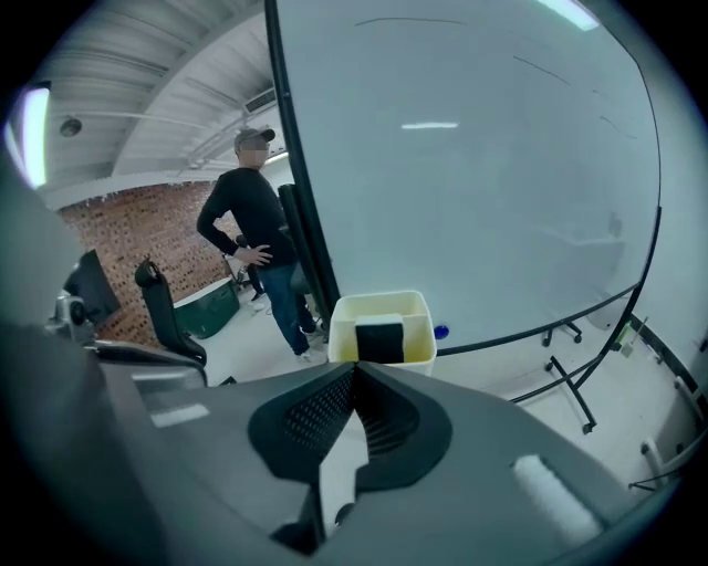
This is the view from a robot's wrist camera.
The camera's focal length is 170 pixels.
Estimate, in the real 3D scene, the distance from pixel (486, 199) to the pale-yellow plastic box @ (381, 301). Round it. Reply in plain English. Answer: The direct distance between pixel (486, 199) and the pale-yellow plastic box @ (381, 301) works out to 18 centimeters.
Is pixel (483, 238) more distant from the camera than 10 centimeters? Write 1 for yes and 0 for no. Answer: 1
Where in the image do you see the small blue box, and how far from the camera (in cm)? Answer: I'd need a view that shows the small blue box, and this one doesn't.
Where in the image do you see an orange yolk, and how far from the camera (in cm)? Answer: I can't spot any orange yolk.
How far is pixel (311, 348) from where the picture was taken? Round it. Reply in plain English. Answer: Along the camera's viewing axis, pixel (311, 348) is 127 centimeters out.
